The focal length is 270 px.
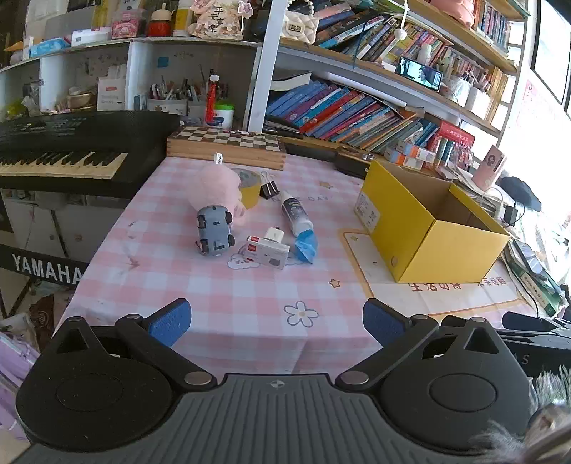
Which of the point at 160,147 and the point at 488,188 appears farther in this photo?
the point at 488,188

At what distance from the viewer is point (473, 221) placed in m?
0.45

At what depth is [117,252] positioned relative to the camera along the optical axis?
1.015 feet

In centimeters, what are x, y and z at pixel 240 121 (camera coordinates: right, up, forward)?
(-11.9, 39.0, 83.1)

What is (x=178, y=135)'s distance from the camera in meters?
0.59

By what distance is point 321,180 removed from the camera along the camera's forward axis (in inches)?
24.90

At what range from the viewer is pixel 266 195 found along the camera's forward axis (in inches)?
19.47

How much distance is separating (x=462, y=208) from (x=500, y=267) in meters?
0.20

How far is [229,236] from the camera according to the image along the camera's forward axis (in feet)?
1.08

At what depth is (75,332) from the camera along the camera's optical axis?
7.0cm

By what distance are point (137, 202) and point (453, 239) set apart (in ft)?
1.65

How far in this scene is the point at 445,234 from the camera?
12.62 inches

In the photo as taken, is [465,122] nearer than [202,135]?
No

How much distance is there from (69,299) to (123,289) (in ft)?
2.83

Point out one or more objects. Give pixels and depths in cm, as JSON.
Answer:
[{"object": "toy car", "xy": [215, 230], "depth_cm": 31.8}, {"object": "pink plush", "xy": [219, 188], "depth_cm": 35.4}]

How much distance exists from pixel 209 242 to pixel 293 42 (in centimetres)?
60.4

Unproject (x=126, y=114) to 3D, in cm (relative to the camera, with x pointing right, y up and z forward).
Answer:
(-43.5, 35.9, 62.9)

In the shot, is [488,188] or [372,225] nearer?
[372,225]
